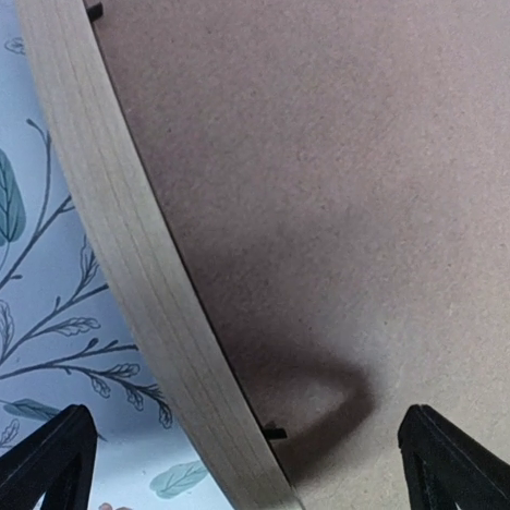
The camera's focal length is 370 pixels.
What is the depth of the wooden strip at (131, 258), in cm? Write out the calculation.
Real size ≈ 1.7 cm
Edges: (104, 270), (172, 241)
Apparent size = sqrt((172 - 104)^2 + (270 - 241)^2) = 74 px
Distance from the camera = focal length * real size / apparent size = 370 * 1.7 / 74 = 8.5 cm
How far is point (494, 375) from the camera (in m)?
0.121
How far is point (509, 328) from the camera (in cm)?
12.2
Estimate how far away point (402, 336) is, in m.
0.110
